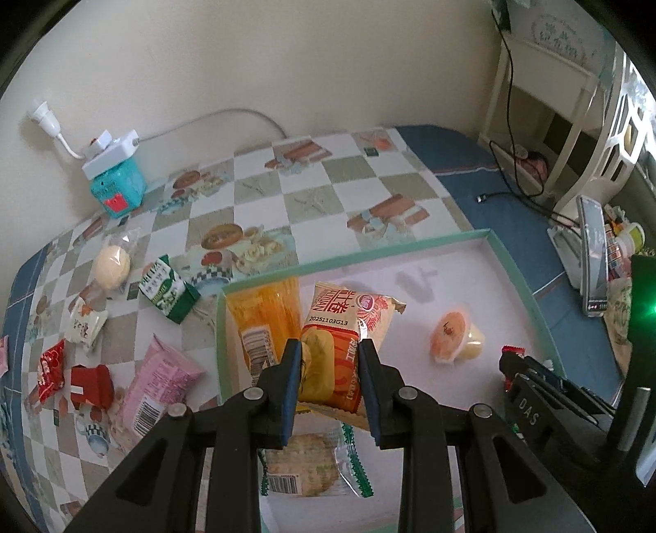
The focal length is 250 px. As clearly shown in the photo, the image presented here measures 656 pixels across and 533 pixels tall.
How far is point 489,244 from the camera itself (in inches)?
9.45

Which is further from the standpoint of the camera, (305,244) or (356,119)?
(356,119)

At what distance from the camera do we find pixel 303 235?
274mm

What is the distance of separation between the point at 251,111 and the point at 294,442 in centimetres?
44.6

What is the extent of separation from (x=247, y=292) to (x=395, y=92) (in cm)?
43.9

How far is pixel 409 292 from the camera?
23.2 cm

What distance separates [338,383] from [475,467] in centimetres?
7.6

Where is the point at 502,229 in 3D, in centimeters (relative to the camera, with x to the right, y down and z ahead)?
(23.9, -7.1, 27.8)

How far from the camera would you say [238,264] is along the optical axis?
0.258 metres

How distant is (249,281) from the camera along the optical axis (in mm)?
212

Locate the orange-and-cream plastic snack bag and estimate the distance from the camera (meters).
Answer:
(349,328), 0.132 meters

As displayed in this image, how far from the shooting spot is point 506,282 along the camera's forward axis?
0.225 metres

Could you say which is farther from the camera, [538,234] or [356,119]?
[356,119]

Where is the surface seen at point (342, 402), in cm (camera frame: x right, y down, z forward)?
(0.7, 5.7, 11.0)

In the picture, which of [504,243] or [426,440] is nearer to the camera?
[426,440]

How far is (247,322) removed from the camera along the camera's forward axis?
175 mm

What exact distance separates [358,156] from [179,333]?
1.121 ft

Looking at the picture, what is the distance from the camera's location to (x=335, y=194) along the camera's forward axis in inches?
12.09

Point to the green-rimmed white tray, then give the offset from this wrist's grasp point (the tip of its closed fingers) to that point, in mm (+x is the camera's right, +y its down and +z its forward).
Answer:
[517,273], offset (200, -43, 78)
